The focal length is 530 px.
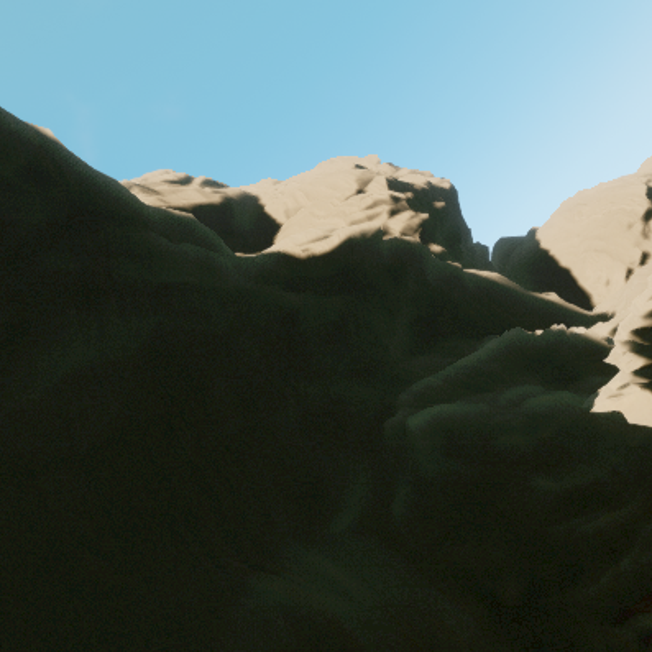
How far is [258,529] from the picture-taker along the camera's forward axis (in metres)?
17.9

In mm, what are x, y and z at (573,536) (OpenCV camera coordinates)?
(8036, 6777, 18546)

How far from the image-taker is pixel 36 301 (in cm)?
1713

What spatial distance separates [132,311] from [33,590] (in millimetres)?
10121

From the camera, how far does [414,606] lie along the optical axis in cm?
1704

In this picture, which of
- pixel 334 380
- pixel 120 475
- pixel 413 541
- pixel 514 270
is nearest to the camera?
pixel 120 475

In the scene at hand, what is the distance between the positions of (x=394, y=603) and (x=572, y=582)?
20.1 ft

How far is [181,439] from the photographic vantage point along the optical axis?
1882cm

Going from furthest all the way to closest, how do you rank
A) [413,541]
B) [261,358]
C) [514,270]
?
[514,270]
[261,358]
[413,541]

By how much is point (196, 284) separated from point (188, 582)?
43.0ft

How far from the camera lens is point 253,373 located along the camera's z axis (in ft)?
76.3

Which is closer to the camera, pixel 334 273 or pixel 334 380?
pixel 334 380

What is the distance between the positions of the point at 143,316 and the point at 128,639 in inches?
454

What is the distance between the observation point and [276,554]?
55.4ft

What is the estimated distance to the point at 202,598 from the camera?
14.5 m

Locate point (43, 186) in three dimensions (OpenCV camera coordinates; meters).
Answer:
(-12.05, -5.97, 21.12)

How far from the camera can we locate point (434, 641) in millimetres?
15875

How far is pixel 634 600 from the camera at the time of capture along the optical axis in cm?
2129

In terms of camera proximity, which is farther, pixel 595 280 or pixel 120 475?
pixel 595 280

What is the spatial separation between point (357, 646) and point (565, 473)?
7830mm

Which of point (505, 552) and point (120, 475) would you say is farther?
point (505, 552)

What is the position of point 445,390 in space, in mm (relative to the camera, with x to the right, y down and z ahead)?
(5210, 2720, 24031)

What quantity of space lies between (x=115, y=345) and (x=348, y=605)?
473 inches
